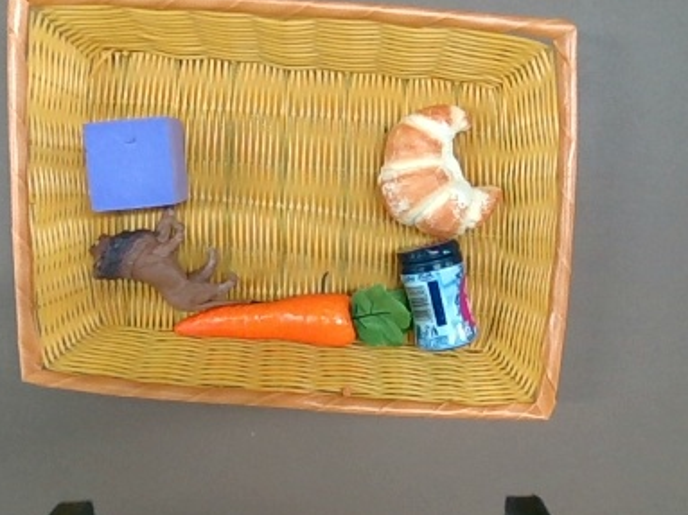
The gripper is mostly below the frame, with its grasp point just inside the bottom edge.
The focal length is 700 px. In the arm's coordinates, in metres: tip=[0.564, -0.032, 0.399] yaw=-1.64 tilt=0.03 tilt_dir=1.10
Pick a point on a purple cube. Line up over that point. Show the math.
Purple cube: pixel (135, 155)
Spot straight below the gripper: (344, 279)
Gap right in the image ≈ -0.142 m
Gap up in the image ≈ 0.098 m
Image right, in the arm's axes = (cos(yaw), sin(yaw)) = (cos(-1.64), sin(-1.64)) = (-0.069, -0.998)
Image up, in the arm's axes = (-sin(yaw), cos(yaw)) = (0.998, -0.069)
Move = gap right × image right + gap up × image up = -0.142 × (-0.069, -0.998) + 0.098 × (0.998, -0.069) = (0.108, 0.135) m
Target = tip + move = (0.564, -0.032) + (0.108, 0.135) = (0.672, 0.103) m
Length of the move = √(0.108² + 0.135²) = 0.173 m
Lined up before moving (within 0.02 m)? 0.173 ≥ 0.02, so no
